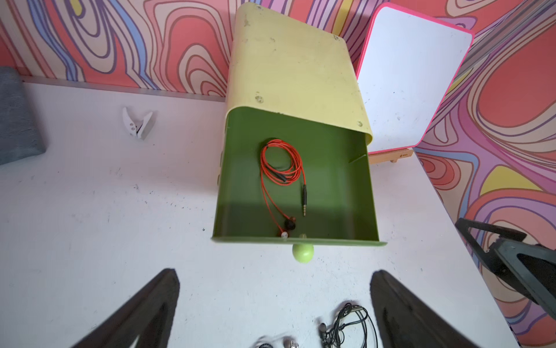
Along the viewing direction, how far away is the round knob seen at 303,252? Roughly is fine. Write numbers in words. two hundred six millimetres
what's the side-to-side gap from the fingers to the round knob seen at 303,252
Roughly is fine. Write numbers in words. twenty-five millimetres to the right
